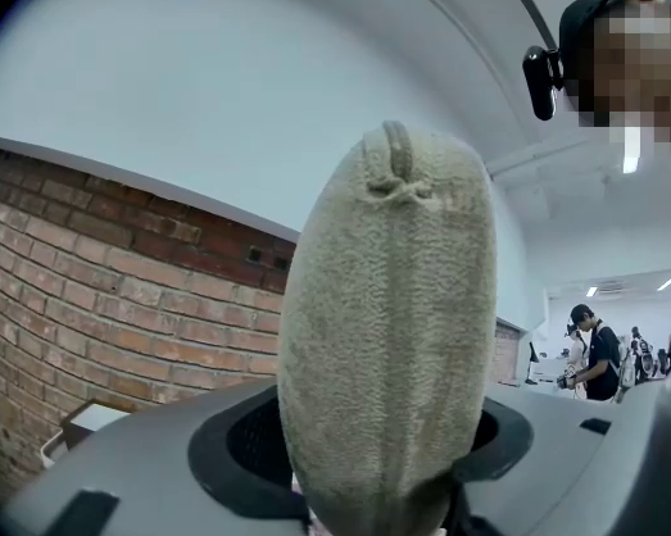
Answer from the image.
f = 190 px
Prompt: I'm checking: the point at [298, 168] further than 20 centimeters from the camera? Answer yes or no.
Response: yes

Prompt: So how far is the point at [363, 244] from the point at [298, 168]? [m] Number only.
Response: 0.499

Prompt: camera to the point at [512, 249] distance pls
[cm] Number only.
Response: 140.0

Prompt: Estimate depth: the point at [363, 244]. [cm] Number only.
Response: 5.6

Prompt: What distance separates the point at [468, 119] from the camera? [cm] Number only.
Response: 117.8

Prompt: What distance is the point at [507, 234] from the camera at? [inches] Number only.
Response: 53.6

